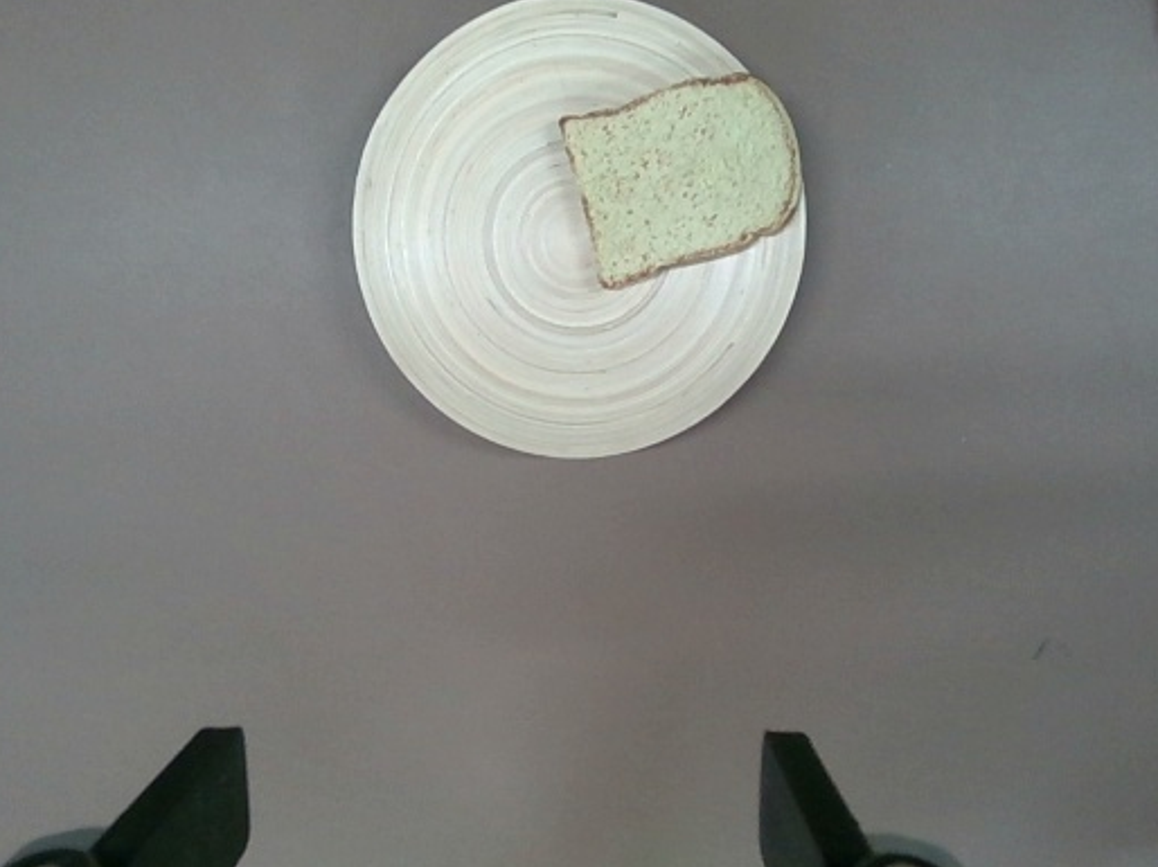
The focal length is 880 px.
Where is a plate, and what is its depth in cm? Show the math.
Location: (548, 363)
Opposite edges: (475, 21), (672, 436)
Apparent span = √((672 - 475)² + (436 - 21)²) = 459 px
Actual span ≈ 31.1 cm
Distance = focal length × actual span / apparent span = 880 × 31.1 / 459 = 59.6 cm
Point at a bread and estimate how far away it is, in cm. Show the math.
Location: (690, 172)
Opposite edges: (585, 204), (794, 141)
Apparent span = √((794 - 585)² + (204 - 141)²) = 218 px
Actual span ≈ 14.0 cm
Distance = focal length × actual span / apparent span = 880 × 14.0 / 218 = 56.5 cm
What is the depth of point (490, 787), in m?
0.712
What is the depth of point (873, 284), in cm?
62.5
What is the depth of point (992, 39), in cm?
58.7
